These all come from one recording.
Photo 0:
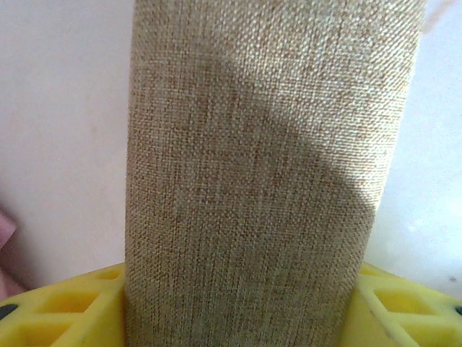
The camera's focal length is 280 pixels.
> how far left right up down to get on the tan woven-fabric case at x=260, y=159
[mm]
Right by 5 mm; up by 48 mm
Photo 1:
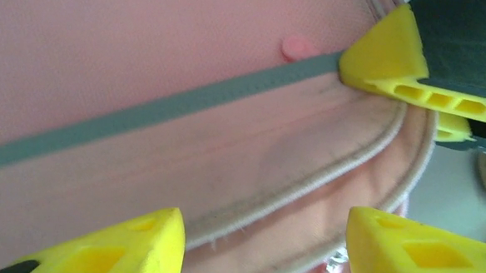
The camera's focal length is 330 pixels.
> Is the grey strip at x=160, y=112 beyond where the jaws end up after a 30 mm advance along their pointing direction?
Yes
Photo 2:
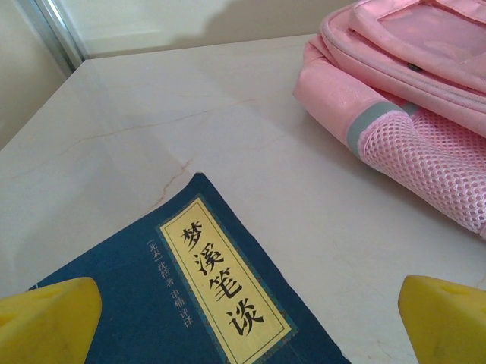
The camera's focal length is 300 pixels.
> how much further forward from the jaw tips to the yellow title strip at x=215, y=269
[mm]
About 52 mm
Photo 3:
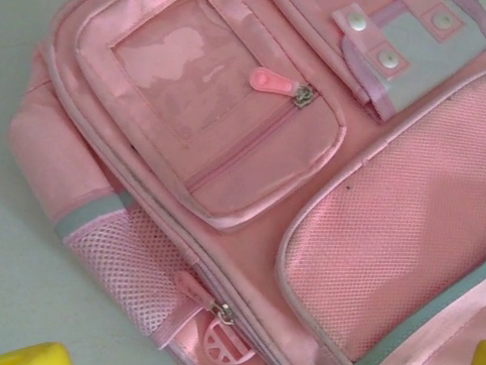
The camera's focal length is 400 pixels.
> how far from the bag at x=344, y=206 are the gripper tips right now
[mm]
About 147 mm
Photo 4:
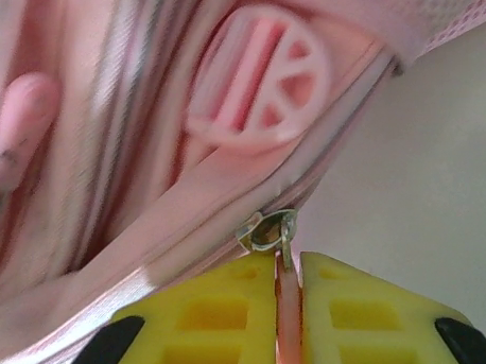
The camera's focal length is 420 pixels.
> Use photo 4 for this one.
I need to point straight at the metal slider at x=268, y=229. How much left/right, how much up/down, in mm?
Left by 5 mm; up by 10 mm
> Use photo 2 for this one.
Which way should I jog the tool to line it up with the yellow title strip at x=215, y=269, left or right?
Left
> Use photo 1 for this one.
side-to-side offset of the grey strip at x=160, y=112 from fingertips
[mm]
Left by 43 mm
